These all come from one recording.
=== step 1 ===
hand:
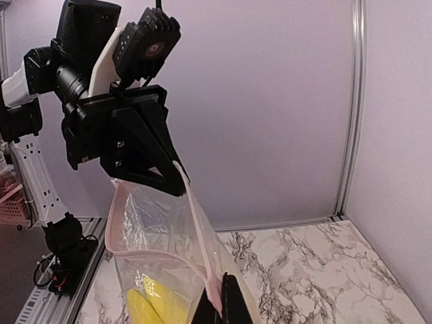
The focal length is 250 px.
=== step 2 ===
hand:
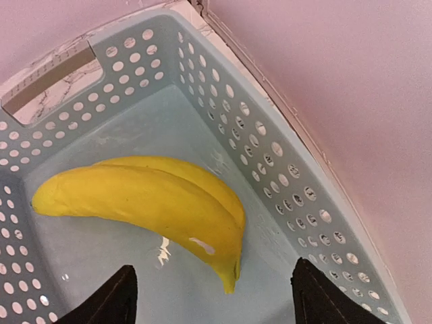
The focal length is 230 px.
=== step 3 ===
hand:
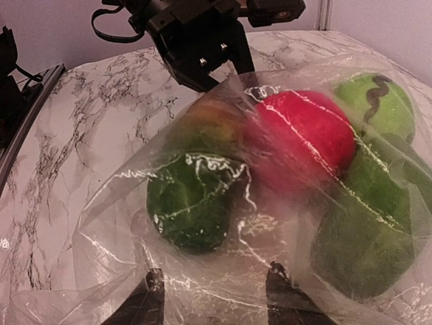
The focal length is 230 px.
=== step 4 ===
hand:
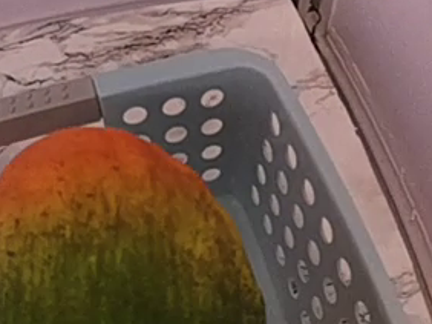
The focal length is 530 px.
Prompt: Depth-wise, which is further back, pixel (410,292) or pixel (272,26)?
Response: Pixel (272,26).

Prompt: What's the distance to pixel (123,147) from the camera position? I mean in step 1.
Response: 199 mm.

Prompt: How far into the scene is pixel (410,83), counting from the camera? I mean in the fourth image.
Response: 297 mm.

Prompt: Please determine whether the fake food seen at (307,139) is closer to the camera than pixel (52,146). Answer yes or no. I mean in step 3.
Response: Yes.

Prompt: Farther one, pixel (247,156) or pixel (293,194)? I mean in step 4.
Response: Pixel (247,156).

